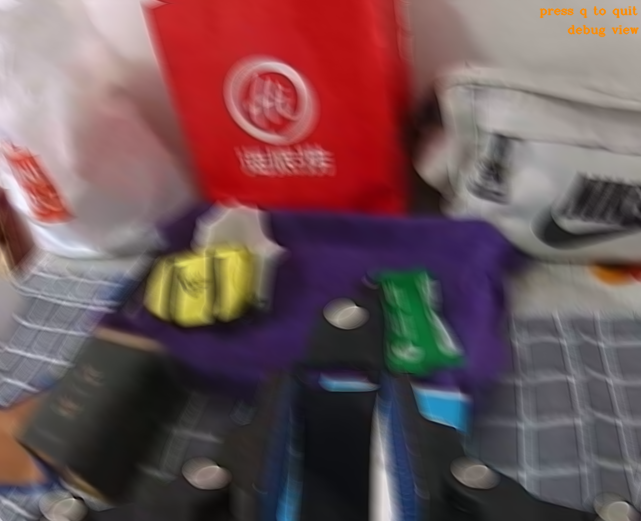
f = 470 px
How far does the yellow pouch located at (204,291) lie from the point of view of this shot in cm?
41.1 cm
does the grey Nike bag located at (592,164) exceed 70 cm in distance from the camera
No
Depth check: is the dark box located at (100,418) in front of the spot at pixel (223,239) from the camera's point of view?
Yes
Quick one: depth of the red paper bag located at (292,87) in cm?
41.2 cm
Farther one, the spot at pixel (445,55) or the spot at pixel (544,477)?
The spot at pixel (445,55)
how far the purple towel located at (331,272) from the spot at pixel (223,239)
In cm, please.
10.7 cm
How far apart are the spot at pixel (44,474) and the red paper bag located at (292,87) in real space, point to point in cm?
40.3 cm
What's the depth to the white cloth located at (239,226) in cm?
44.7 cm
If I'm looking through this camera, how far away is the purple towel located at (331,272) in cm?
45.3 cm
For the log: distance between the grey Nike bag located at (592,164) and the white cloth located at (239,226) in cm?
33.0 cm
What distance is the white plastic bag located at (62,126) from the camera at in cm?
40.9 cm
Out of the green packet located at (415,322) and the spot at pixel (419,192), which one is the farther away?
The spot at pixel (419,192)
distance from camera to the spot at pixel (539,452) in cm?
27.9 cm
